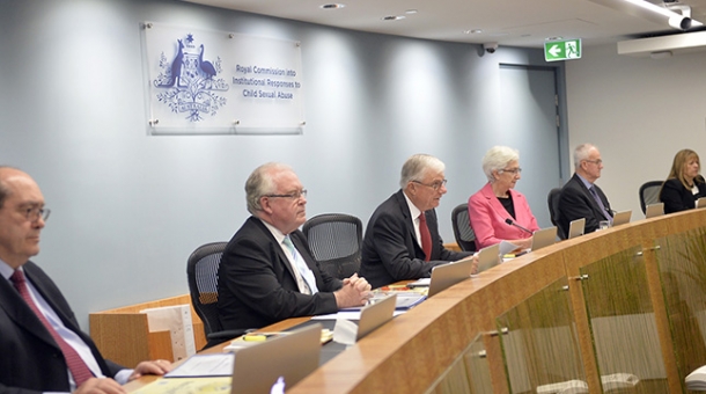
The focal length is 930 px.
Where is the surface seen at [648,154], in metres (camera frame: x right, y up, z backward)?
(3.58, 0.51, -11.23)

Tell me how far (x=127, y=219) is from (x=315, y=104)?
231 cm

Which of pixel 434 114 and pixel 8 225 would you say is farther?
pixel 434 114

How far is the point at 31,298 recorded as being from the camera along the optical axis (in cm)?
273

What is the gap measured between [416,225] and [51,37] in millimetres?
2435

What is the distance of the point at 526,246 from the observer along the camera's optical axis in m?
5.44

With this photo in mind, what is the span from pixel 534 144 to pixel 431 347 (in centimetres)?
924

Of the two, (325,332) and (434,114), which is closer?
(325,332)

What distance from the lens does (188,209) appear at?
645 centimetres

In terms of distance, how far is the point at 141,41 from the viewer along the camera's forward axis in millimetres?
6109

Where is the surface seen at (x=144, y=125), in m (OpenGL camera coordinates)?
(-1.37, 0.47, -6.09)

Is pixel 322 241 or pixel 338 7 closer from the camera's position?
pixel 322 241

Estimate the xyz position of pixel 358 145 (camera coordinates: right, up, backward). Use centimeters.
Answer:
(5, 46, -828)

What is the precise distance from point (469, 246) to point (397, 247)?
64.9 inches

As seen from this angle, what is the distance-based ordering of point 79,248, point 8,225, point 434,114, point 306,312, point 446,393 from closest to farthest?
point 446,393
point 8,225
point 306,312
point 79,248
point 434,114

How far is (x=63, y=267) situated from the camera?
549 centimetres

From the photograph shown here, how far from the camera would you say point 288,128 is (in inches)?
291

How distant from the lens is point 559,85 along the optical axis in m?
11.7

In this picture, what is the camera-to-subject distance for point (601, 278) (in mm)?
3865

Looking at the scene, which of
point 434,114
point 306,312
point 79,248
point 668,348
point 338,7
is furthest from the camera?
point 434,114

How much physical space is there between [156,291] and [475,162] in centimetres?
468

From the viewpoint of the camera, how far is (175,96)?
633 centimetres

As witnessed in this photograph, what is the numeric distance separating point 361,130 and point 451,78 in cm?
180
